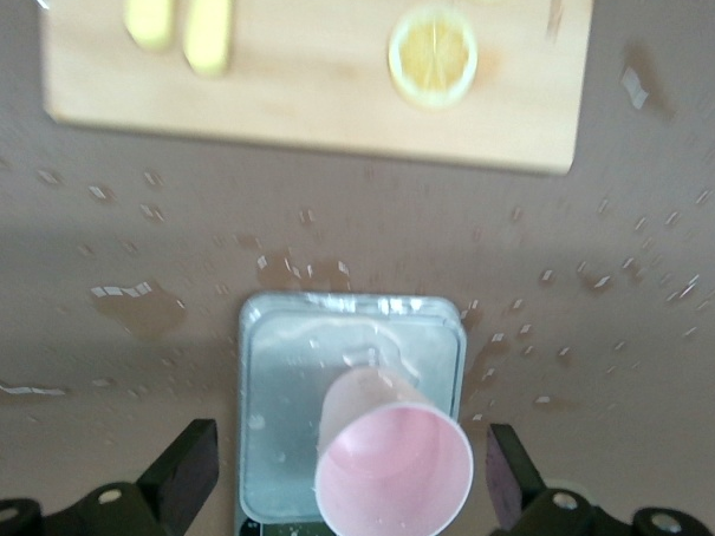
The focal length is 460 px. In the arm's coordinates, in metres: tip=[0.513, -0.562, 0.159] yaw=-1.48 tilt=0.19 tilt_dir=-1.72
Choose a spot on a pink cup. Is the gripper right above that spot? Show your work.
Pink cup: pixel (395, 458)
Going straight down, the gripper lands at: (328, 350)
Offset right in the image ≈ 0.036 m
Offset up in the image ≈ -0.061 m
Image right, in the arm's axes = (cos(yaw), sin(yaw)) = (cos(-1.48), sin(-1.48)) = (0.091, -0.996)
Image up, in the arm's axes = (-sin(yaw), cos(yaw)) = (0.996, 0.091)
Move = offset right · image right + offset up · image up = 0.036 · (0.091, -0.996) + (-0.061) · (0.996, 0.091) = (-0.057, -0.041) m
Target = tip + move = (0.513, -0.562) + (-0.057, -0.041) = (0.456, -0.603) m
Distance to move = √((-0.057)² + (-0.041)²) = 0.070 m
Lined up (within 0.02 m)? 0.070 ≥ 0.02, so no
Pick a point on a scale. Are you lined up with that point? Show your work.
Scale: pixel (300, 338)
Going straight down, the gripper lands at: (328, 350)
Offset right in the image ≈ -0.016 m
Offset up in the image ≈ 0.010 m
Image right, in the arm's axes = (cos(yaw), sin(yaw)) = (cos(-1.48), sin(-1.48)) = (0.091, -0.996)
Image up, in the arm's axes = (-sin(yaw), cos(yaw)) = (0.996, 0.091)
Move = offset right · image right + offset up · image up = -0.016 · (0.091, -0.996) + 0.010 · (0.996, 0.091) = (0.009, 0.017) m
Target = tip + move = (0.513, -0.562) + (0.009, 0.017) = (0.522, -0.545) m
Distance to move = √(0.009² + 0.017²) = 0.019 m
Lined up (within 0.02 m)? 0.019 < 0.02, so yes
